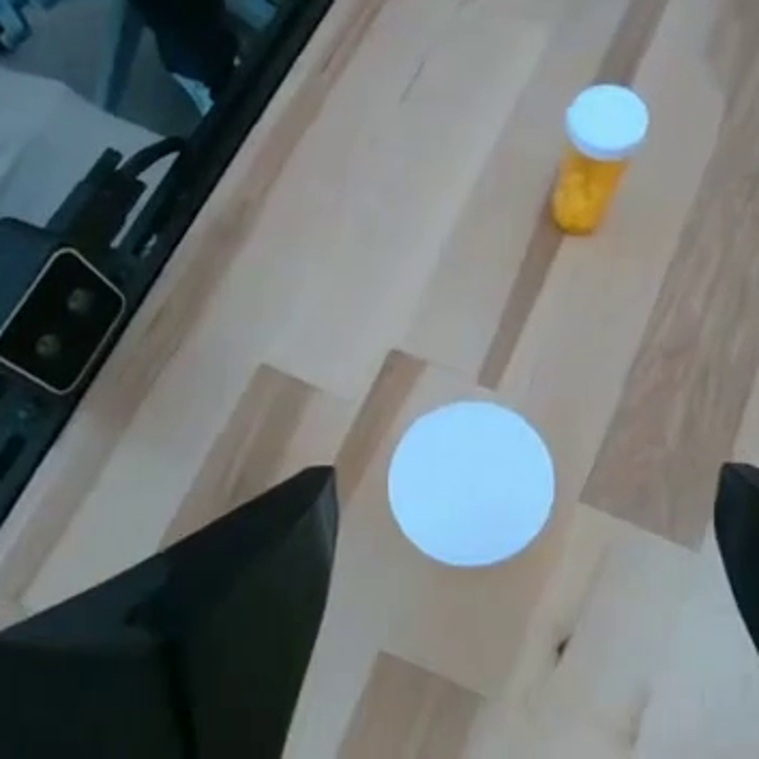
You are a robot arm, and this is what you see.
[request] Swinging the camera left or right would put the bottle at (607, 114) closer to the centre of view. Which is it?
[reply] right
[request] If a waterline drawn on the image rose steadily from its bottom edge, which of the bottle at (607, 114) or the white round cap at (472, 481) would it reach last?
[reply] the bottle
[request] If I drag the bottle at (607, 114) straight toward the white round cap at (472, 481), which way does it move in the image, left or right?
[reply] left
